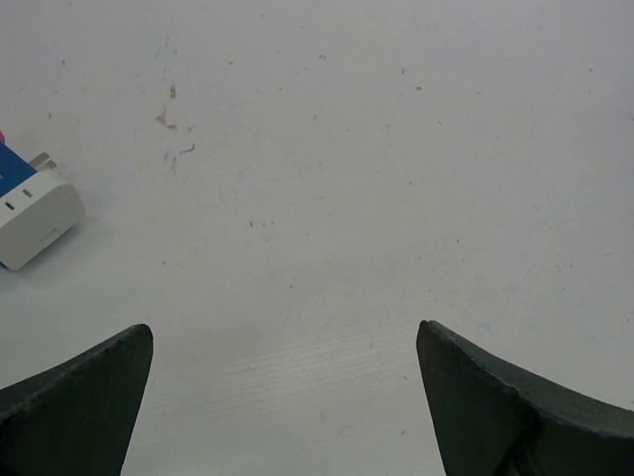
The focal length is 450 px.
distance from camera to the surface at [250, 235]	37.5 cm
farther object (the surface at [581, 298] | the surface at [159, 232])	the surface at [581, 298]
the surface at [34, 358] depth value	30.2 cm
viewer distance to the surface at [63, 395]	9.1 cm
the surface at [364, 88] vs the surface at [135, 346] farther	the surface at [364, 88]
3D distance between the surface at [364, 88] and the surface at [34, 358]	38.1 cm
est. distance the surface at [250, 235] to the surface at [581, 298]	30.7 cm
